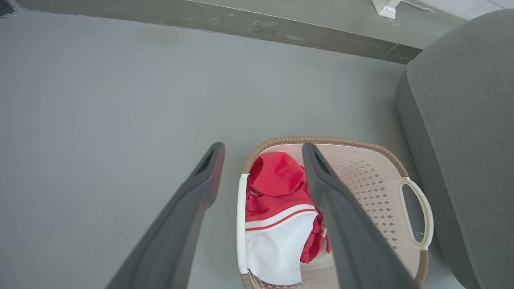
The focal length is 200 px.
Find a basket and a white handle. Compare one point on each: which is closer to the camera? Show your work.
Basket: at (368, 167), depth ~ 36.8 cm
White handle: at (241, 191), depth ~ 24.1 cm
Compare the depths: 24.1 < 36.8
Closer: white handle
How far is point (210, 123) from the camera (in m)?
0.423
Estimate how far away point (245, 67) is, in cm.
50.0
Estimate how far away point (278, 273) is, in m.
0.272
